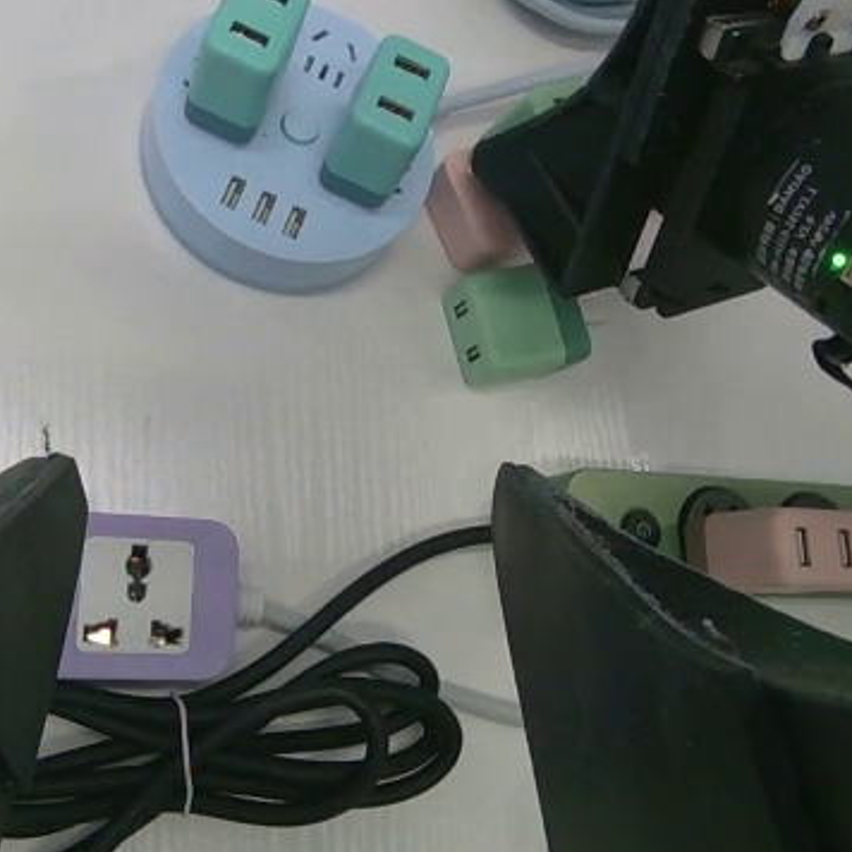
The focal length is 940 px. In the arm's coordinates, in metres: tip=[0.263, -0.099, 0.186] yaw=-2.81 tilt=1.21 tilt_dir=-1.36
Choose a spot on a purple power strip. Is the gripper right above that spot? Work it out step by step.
Purple power strip: at (156, 597)
Spot straight below the gripper: (154, 563)
Offset right in the image ~ 0.002 m
Offset up in the image ~ -0.010 m
Image right, in the arm's axes = (cos(yaw), sin(yaw)) = (cos(-2.81), sin(-2.81)) = (-0.946, -0.326)
Image up, in the arm's axes = (-sin(yaw), cos(yaw)) = (0.326, -0.946)
Move = offset right * image right + offset up * image up = 0.002 * (-0.946, -0.326) + (-0.010) * (0.326, -0.946) = (-0.005, 0.009) m
Target = tip + move = (0.263, -0.099) + (-0.005, 0.009) = (0.258, -0.090) m
Length of the move = sqrt((-0.005)**2 + 0.009**2) = 0.010 m
Lined up (within 0.02 m)? 0.010 < 0.02, so yes
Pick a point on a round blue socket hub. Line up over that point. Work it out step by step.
Round blue socket hub: at (247, 207)
Spot straight below the gripper: (154, 563)
Offset right in the image ~ 0.026 m
Offset up in the image ~ 0.123 m
Image right, in the arm's axes = (cos(yaw), sin(yaw)) = (cos(-2.81), sin(-2.81)) = (-0.946, -0.326)
Image up, in the arm's axes = (-sin(yaw), cos(yaw)) = (0.326, -0.946)
Move = offset right * image right + offset up * image up = 0.026 * (-0.946, -0.326) + 0.123 * (0.326, -0.946) = (0.016, -0.125) m
Target = tip + move = (0.263, -0.099) + (0.016, -0.125) = (0.279, -0.224) m
Length of the move = sqrt(0.016**2 + (-0.125)**2) = 0.126 m
Lined up to begin with (within 0.02 m)? 0.126 >= 0.02, so no
